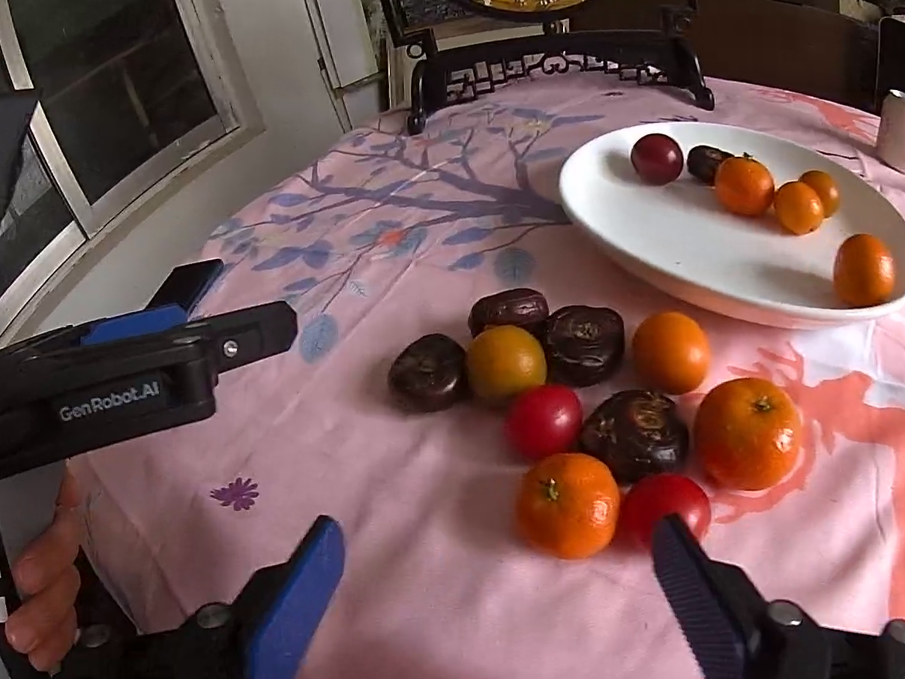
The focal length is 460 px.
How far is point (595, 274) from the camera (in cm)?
26.4
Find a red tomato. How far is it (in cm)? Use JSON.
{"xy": [665, 502], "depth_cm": 14.7}
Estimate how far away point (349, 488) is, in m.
0.198
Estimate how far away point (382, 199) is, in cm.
38.8
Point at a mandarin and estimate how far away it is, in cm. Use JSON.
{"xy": [567, 506], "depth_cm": 15.0}
